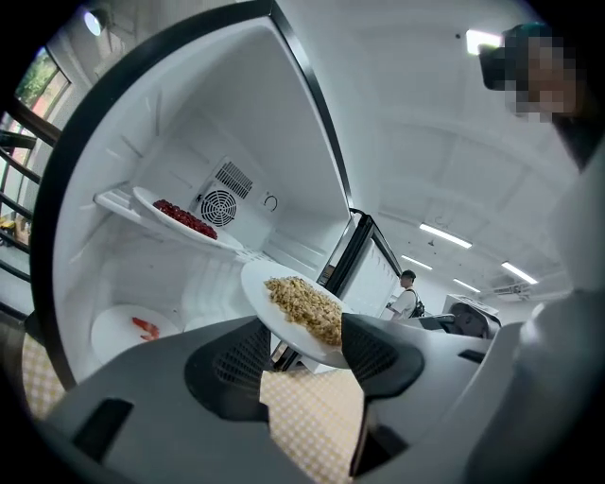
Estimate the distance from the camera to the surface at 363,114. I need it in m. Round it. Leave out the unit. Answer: 1.6
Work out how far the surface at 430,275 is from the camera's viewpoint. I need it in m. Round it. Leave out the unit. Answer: 4.3
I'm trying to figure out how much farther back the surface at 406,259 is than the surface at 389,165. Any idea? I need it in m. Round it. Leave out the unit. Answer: 2.5
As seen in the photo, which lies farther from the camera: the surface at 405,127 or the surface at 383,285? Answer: surface at 405,127
